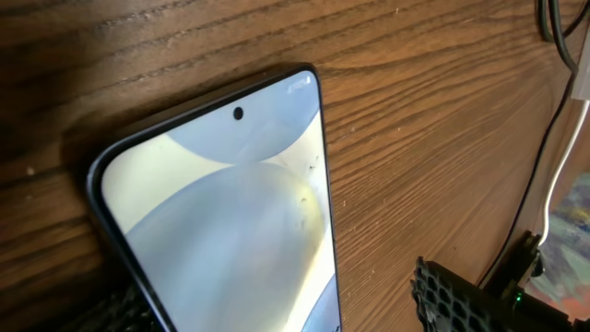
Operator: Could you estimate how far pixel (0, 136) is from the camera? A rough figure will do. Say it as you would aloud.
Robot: six centimetres
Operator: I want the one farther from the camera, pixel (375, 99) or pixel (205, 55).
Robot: pixel (375, 99)
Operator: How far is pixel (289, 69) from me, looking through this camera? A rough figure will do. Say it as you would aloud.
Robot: ten centimetres
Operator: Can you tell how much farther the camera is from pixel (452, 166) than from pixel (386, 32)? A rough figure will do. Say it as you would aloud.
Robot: nine centimetres
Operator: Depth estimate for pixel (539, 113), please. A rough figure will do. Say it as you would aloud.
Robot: thirty-two centimetres
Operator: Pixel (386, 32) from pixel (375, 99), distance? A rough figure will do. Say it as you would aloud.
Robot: three centimetres
